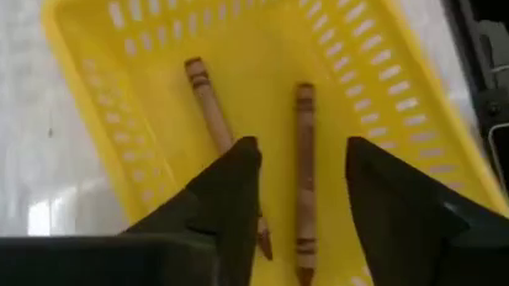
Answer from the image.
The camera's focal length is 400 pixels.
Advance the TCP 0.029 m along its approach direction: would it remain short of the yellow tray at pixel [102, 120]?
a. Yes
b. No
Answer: b.
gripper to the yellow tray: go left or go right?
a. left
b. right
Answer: a.
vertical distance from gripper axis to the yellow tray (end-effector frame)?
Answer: up 0.004 m
